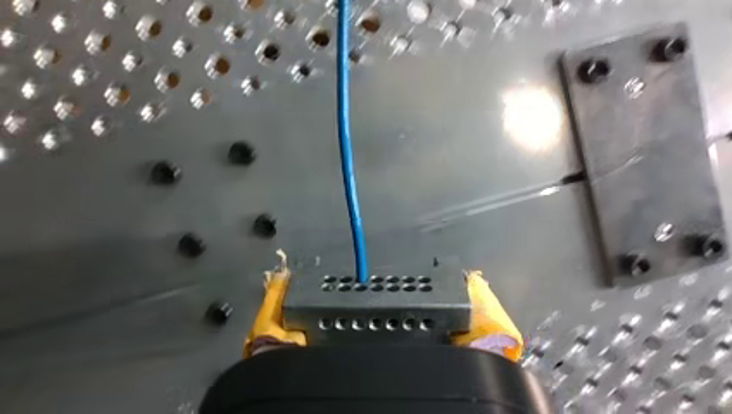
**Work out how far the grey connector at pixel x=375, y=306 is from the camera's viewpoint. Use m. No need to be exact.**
Approximately 0.11 metres.

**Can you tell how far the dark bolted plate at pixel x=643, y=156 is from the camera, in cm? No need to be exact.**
Approximately 21 centimetres.

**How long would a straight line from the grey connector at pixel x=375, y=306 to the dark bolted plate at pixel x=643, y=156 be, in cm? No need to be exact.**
Approximately 15 centimetres.

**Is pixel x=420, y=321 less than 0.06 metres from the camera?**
No.

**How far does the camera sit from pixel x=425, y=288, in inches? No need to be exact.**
Approximately 5 inches.

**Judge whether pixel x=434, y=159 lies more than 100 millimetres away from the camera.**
Yes.

